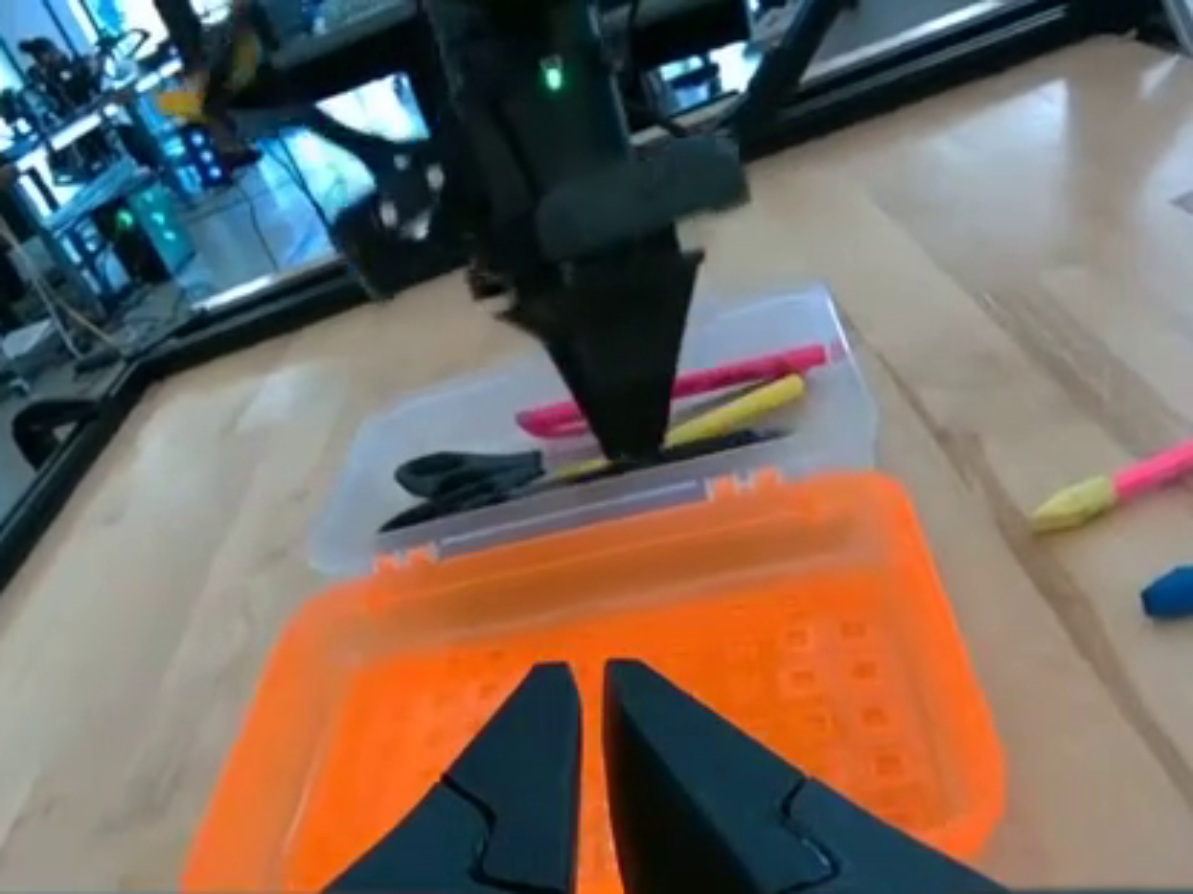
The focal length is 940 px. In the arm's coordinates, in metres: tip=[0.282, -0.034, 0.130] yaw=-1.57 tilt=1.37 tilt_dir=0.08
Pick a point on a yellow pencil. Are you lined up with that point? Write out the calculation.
Yellow pencil: at (734, 424)
Where the gripper would land if it went straight down: below the image
Error right in the image ≈ 0.052 m
Error up in the image ≈ 0.277 m
Image right, in the arm's axes = (cos(yaw), sin(yaw)) = (cos(-1.57), sin(-1.57)) = (0.001, -1.000)
Image up, in the arm's axes = (-sin(yaw), cos(yaw)) = (1.000, 0.001)
Move = error right · image right + error up · image up = 0.052 · (0.001, -1.000) + 0.277 · (1.000, 0.001) = (0.277, -0.052) m
Target = tip + move = (0.282, -0.034) + (0.277, -0.052) = (0.559, -0.086) m
Length of the move = √(0.277² + (-0.052)²) = 0.282 m
Lined up (within 0.02 m)? 0.282 ≥ 0.02, so no
